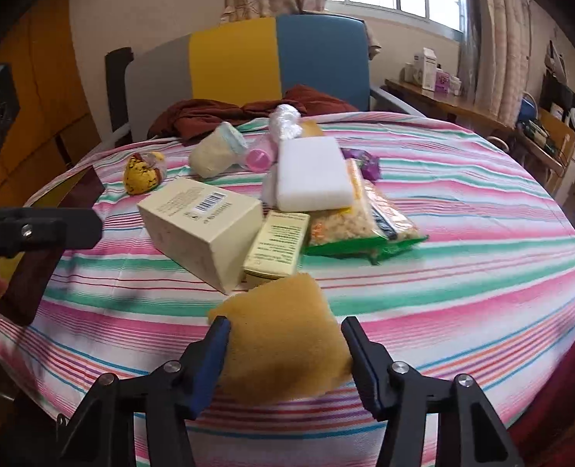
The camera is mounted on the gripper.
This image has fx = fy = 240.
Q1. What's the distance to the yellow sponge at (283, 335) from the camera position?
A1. Maybe 9.6 cm.

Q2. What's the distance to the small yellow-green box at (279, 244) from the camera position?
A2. Maybe 15.4 cm.

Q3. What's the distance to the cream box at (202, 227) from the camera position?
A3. Maybe 14.1 cm.

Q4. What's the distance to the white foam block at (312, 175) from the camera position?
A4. Maybe 18.3 cm.

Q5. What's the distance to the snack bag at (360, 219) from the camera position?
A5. Maybe 17.3 cm.

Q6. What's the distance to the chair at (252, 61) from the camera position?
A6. Maybe 78.1 cm.

